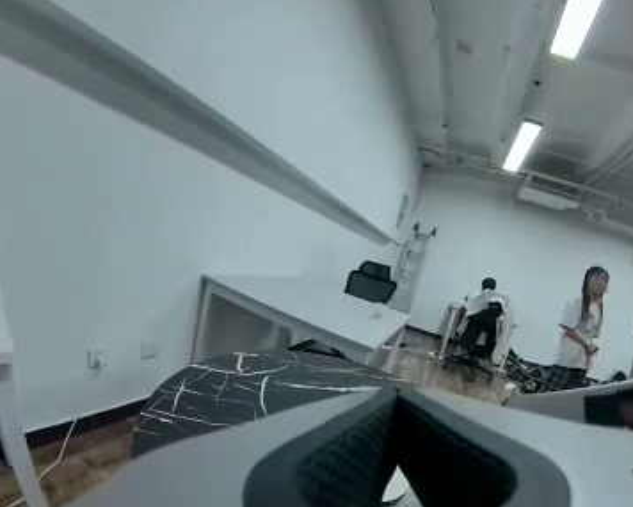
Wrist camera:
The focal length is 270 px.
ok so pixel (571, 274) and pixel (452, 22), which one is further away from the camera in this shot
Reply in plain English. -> Comparing pixel (452, 22) and pixel (571, 274), the more distant object is pixel (571, 274).
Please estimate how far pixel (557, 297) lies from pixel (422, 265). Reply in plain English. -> The segment joining pixel (557, 297) and pixel (422, 265) has a length of 2.47 meters.
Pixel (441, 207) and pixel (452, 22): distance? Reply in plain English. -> The Euclidean distance from pixel (441, 207) to pixel (452, 22) measures 3.15 meters.
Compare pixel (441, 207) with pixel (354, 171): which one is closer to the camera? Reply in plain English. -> Looking at pixel (441, 207) and pixel (354, 171), the camera sits closer to pixel (354, 171).
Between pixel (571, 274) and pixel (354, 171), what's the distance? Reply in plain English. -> A string stretched from pixel (571, 274) to pixel (354, 171) would measure 4.09 meters.
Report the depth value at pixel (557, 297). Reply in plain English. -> The camera depth at pixel (557, 297) is 3.24 meters.
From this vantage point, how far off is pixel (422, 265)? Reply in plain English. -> The photo places pixel (422, 265) at a depth of 4.49 meters.
